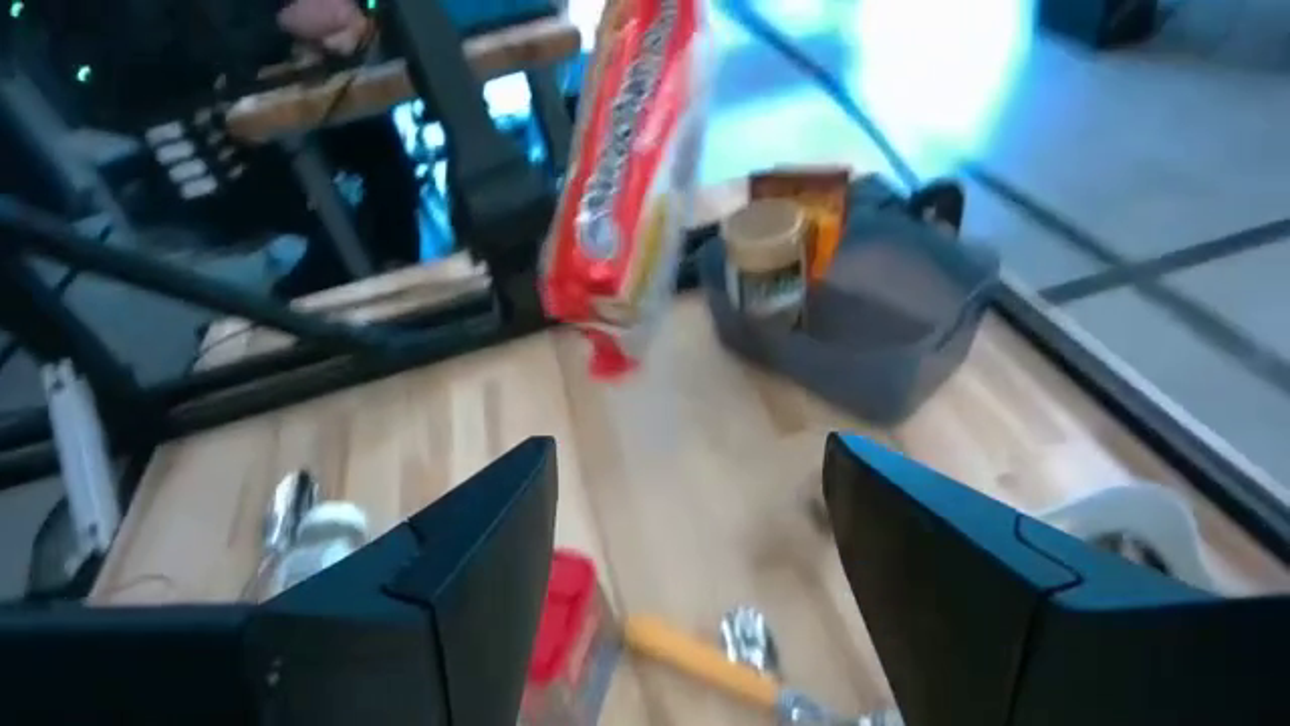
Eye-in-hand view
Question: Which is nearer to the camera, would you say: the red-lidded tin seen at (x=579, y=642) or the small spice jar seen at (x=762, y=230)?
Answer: The red-lidded tin

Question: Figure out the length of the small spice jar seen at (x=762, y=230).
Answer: About 4 inches

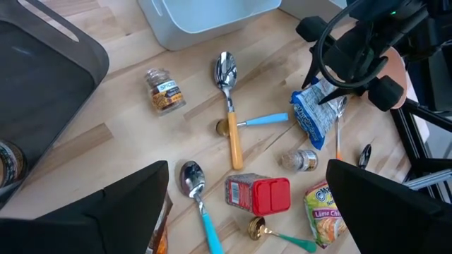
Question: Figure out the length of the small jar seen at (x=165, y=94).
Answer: About 2 inches

